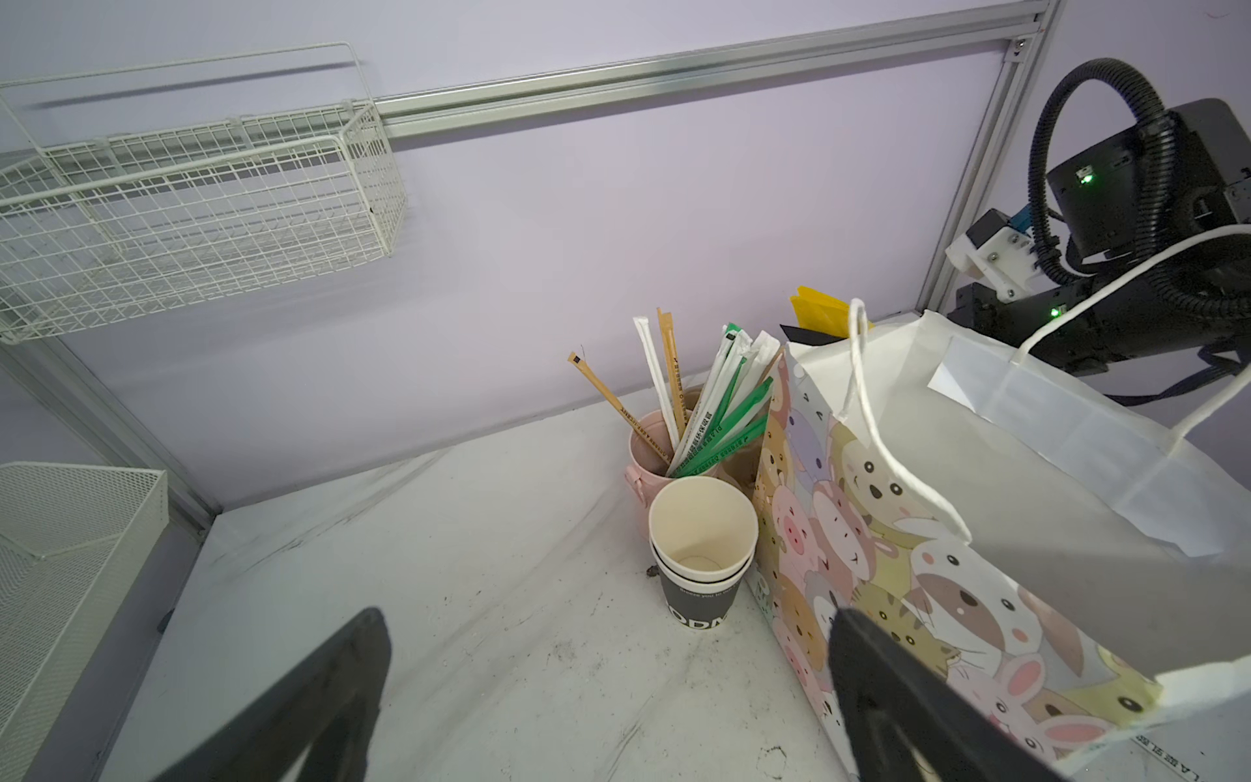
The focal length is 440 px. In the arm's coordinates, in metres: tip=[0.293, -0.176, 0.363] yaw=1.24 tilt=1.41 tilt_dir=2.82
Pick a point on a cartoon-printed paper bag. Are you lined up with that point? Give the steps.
Cartoon-printed paper bag: at (922, 525)
Going straight down, the gripper lands: below the image
Error right in the image ≈ 0.137 m
Error up in the image ≈ 0.080 m
Image right, in the arm's axes = (cos(yaw), sin(yaw)) = (cos(1.24), sin(1.24)) = (0.325, 0.946)
Image up, in the arm's axes = (-sin(yaw), cos(yaw)) = (-0.946, 0.325)
Move = error right × image right + error up × image up = 0.137 × (0.325, 0.946) + 0.080 × (-0.946, 0.325) = (-0.031, 0.156) m
Target = tip + move = (0.293, -0.176) + (-0.031, 0.156) = (0.262, -0.020) m
Distance to move = √((-0.031)² + 0.156²) = 0.159 m
Lined up (within 0.02 m)? 0.159 ≥ 0.02, so no
